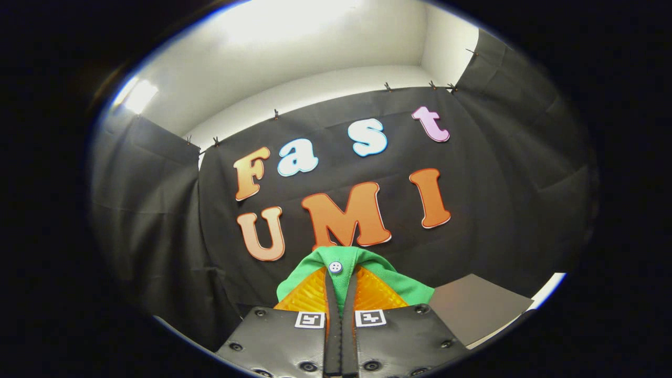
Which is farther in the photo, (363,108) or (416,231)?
(363,108)

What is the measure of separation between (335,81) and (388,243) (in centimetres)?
173.6

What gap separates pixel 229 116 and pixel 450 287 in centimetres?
275.1

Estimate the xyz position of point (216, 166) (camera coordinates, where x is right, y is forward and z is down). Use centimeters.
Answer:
(-87.3, 93.8, -20.1)

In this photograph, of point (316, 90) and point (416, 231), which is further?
point (316, 90)

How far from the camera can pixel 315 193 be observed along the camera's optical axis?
0.829m

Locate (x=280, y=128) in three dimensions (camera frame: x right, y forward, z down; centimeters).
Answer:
(-39.2, 98.3, -46.8)

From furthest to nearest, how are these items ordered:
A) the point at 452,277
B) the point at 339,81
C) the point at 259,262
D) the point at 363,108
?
the point at 339,81
the point at 363,108
the point at 259,262
the point at 452,277

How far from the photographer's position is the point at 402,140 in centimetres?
83.0

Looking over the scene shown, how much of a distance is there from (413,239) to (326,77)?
74.75 inches

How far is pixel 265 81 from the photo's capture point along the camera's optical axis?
4.829ft

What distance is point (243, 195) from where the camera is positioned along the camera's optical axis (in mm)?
876

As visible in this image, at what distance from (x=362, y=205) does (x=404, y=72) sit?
180.2cm

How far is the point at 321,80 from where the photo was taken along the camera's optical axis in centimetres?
142.2

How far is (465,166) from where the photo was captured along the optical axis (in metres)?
0.749

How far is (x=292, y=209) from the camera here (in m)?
0.819

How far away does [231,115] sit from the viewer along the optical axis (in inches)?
60.58
